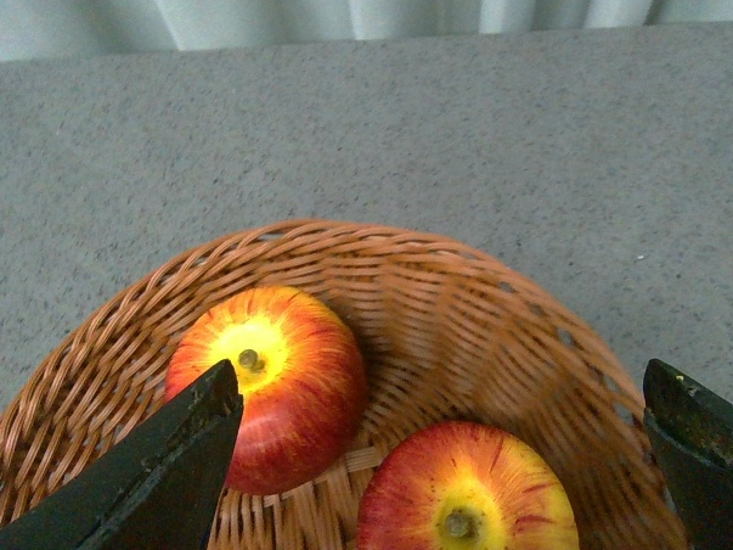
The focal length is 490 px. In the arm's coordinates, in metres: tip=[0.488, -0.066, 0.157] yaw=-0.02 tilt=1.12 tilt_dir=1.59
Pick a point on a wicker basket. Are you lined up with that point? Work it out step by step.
Wicker basket: pixel (463, 340)
Spot straight below the gripper: (427, 443)
Error right in the image ≈ 0.016 m
Error up in the image ≈ 0.048 m
Image right, in the arm's axes = (cos(yaw), sin(yaw)) = (cos(-0.02), sin(-0.02)) = (1.000, -0.020)
Image up, in the arm's axes = (-sin(yaw), cos(yaw)) = (0.020, 1.000)
Move = error right × image right + error up × image up = 0.016 × (1.000, -0.020) + 0.048 × (0.020, 1.000) = (0.017, 0.048) m
Goal = tip + move = (0.488, -0.066) + (0.017, 0.048) = (0.505, -0.018) m
Distance to move = √(0.017² + 0.048²) = 0.051 m
Lined up (within 0.02 m)? 0.051 ≥ 0.02, so no
